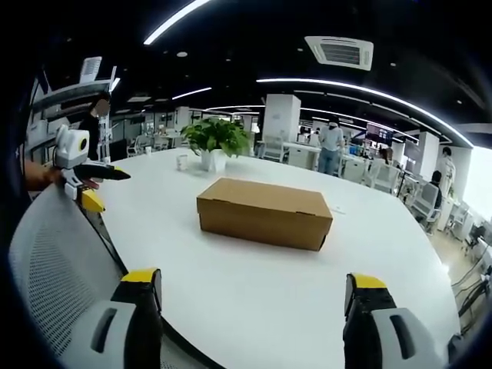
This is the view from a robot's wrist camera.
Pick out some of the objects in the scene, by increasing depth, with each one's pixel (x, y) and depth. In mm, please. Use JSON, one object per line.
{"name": "brown cardboard box", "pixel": [257, 212], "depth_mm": 333}
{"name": "green potted plant", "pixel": [212, 139], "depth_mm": 725}
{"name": "white cup", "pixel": [181, 160], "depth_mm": 854}
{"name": "gray mesh office chair", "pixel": [384, 177], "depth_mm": 2141}
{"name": "white cabinet", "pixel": [303, 158], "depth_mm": 3199}
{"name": "gray mesh office chair", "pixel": [274, 151], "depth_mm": 3470}
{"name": "white square pillar", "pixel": [282, 111], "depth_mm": 5048}
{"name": "white square pillar", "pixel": [182, 119], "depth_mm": 5578}

